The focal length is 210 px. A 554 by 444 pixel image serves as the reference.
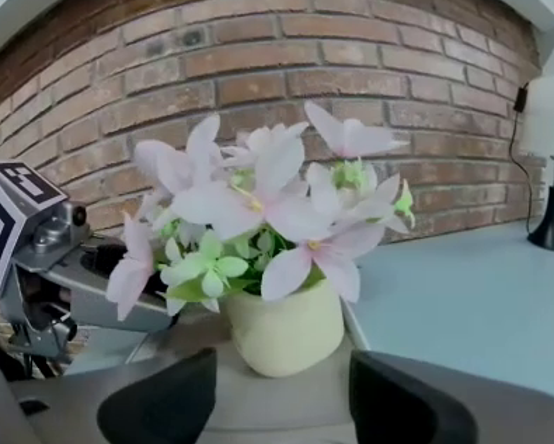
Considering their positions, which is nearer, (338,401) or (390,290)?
(338,401)

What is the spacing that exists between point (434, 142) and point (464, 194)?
154mm

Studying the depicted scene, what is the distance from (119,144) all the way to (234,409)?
441mm

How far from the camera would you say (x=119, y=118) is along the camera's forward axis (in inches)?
12.83

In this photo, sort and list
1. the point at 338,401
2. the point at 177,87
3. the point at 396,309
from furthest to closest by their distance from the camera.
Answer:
the point at 177,87, the point at 396,309, the point at 338,401

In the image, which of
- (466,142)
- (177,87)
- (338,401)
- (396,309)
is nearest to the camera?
(338,401)

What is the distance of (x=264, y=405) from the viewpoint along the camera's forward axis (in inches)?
4.92

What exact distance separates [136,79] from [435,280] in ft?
1.976

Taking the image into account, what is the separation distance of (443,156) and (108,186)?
0.683 meters

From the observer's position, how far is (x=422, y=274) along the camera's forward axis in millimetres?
281

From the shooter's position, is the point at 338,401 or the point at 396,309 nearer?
the point at 338,401

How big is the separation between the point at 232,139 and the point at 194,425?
1.212ft

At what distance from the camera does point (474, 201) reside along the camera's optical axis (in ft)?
1.313

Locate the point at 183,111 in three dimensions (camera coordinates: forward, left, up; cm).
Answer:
(33.5, 16.2, 19.3)

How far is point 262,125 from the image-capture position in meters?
0.350

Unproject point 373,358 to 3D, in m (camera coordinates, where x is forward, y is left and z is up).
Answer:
(0.069, -0.039, -0.054)

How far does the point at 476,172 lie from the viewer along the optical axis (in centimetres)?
38.5

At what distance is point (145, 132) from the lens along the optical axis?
1.103 ft

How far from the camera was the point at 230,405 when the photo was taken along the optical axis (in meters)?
0.128

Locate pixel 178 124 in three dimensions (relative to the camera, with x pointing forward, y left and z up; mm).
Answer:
(340, 170, 172)

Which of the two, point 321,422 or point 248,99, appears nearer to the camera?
point 321,422

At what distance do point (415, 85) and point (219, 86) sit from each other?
0.375 metres

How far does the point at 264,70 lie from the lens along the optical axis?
32.9 centimetres
